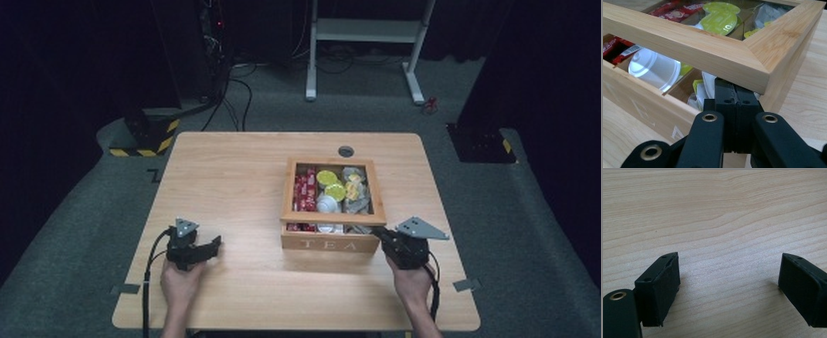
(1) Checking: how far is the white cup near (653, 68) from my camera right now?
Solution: 16.5 cm
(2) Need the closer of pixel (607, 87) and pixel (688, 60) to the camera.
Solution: pixel (688, 60)
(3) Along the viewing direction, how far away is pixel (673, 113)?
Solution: 13.7 cm
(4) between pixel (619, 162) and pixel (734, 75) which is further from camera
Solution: pixel (619, 162)
